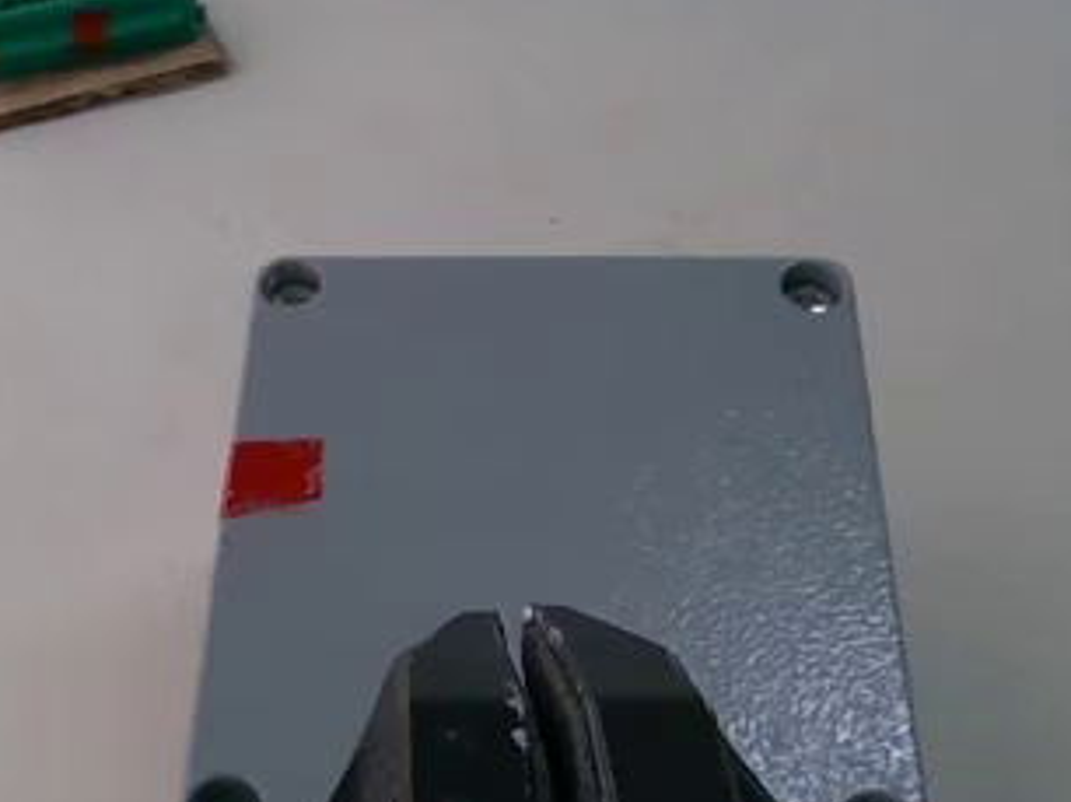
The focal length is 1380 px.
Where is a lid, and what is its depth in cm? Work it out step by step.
Position in the image: (561, 509)
Opposite edges: (210, 592), (892, 588)
Size in pixels = √((892 - 210)² + (592 - 588)²) = 682 px
Actual size ≈ 6.6 cm
Distance from the camera = focal length · actual size / size in pixels = 1380 · 6.6 / 682 = 13.4 cm
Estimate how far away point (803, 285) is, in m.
0.155
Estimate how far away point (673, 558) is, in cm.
13.4
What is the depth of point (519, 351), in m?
0.148
